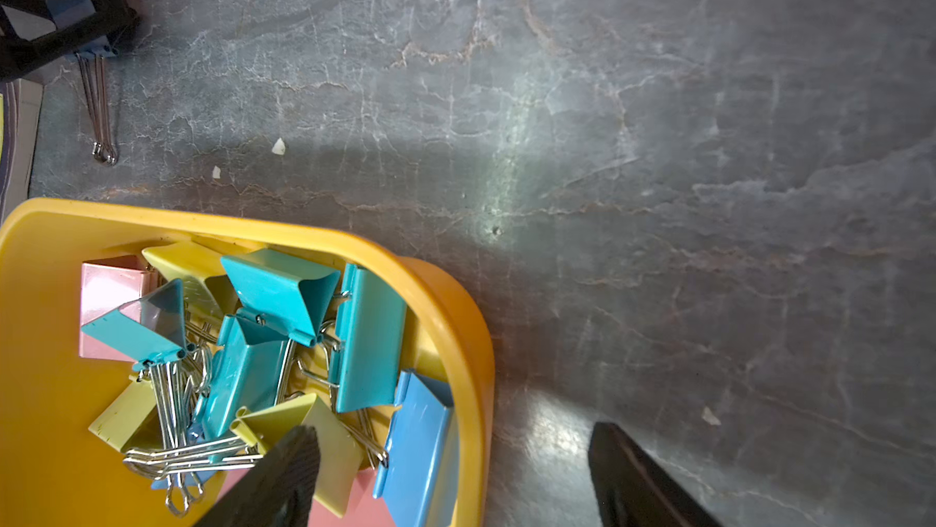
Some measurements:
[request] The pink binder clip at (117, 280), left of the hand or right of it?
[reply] left
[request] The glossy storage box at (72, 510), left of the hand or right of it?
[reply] left
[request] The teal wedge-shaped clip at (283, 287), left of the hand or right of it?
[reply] left
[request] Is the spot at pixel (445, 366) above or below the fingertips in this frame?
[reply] above
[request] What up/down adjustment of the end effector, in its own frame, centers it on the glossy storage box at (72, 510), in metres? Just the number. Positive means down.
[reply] 0.094
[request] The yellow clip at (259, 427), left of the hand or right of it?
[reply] left
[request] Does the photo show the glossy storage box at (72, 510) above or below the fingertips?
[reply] below
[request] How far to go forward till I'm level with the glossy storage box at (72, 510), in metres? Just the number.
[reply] 0.035
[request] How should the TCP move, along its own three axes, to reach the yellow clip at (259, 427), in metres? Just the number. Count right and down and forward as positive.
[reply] -0.072, 0.027, 0.027
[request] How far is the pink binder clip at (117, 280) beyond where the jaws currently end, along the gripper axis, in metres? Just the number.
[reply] 0.091
